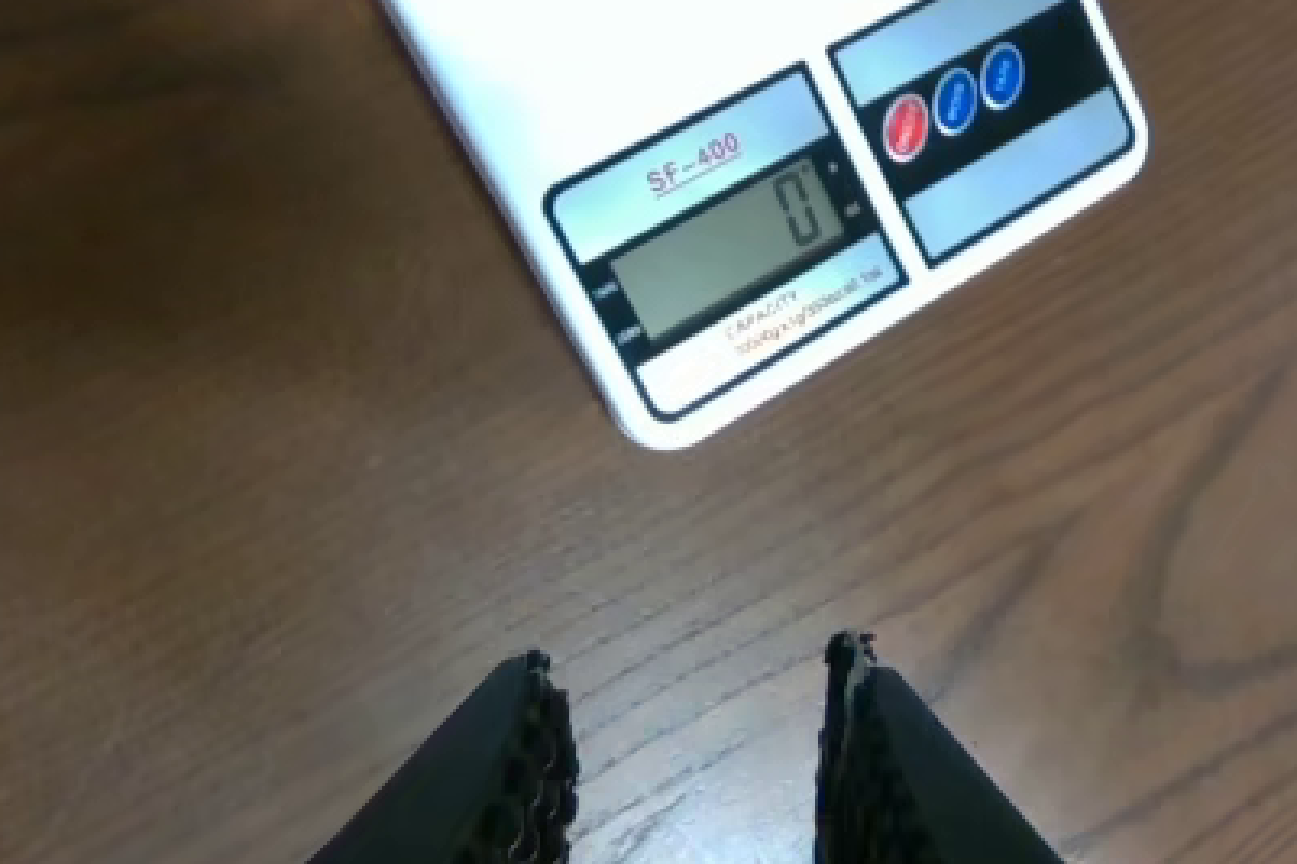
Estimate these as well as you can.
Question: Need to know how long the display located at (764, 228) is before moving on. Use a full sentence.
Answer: End to end, the display located at (764, 228) spans about 5.0 centimetres.

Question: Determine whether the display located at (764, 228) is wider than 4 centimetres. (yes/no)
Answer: no

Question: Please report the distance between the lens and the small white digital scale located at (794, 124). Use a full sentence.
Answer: The estimated depth of the small white digital scale located at (794, 124) from the camera is 23.2 centimetres.

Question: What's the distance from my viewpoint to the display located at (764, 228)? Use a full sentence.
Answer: The display located at (764, 228) sits 23.0 centimetres from the camera.

